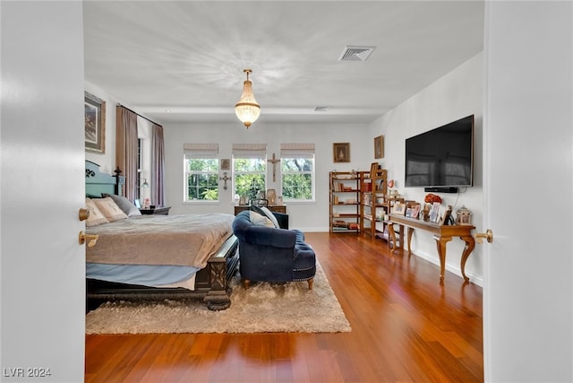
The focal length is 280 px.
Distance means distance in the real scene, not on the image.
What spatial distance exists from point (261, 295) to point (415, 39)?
3141 millimetres

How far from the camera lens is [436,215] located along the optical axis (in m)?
3.77

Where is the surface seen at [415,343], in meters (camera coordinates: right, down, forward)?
(0.95, 1.11, 2.05)

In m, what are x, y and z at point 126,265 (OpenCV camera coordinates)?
(-1.45, 0.67, 2.54)

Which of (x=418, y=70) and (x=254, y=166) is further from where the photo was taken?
(x=254, y=166)

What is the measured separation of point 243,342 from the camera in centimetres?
209

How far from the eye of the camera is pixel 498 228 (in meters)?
1.19

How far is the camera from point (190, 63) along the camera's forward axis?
3512 millimetres

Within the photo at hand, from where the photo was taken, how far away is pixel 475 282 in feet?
10.8

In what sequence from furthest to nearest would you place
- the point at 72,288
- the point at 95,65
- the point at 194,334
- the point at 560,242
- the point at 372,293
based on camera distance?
the point at 95,65 > the point at 372,293 > the point at 194,334 > the point at 72,288 > the point at 560,242

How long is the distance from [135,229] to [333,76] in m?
3.19

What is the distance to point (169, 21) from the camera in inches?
104

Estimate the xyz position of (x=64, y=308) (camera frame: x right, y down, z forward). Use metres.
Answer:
(-0.84, 0.44, 1.06)

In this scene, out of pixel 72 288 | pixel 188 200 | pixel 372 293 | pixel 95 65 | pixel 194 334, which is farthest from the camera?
pixel 188 200

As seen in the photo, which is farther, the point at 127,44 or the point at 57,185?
the point at 127,44

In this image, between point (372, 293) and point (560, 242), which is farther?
point (372, 293)

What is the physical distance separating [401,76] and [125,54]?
3597 millimetres

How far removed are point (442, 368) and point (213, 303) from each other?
6.09 feet

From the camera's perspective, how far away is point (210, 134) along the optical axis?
6766mm

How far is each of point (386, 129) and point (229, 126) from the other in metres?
3.60

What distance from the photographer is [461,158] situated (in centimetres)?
341

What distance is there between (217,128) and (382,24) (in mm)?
4813

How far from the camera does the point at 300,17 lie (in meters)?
2.60
